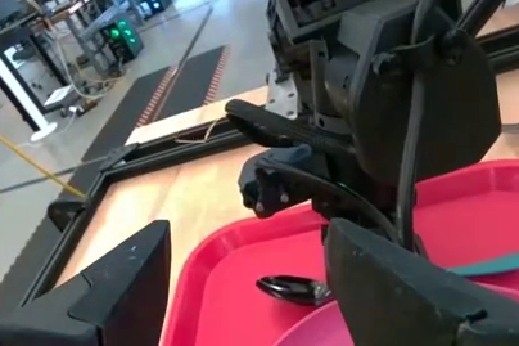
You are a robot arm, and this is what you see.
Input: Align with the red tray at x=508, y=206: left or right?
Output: right
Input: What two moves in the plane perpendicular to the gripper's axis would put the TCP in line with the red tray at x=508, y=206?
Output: right: 0.235 meters, down: 0.088 meters
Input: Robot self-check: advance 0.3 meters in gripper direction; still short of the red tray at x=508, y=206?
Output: no
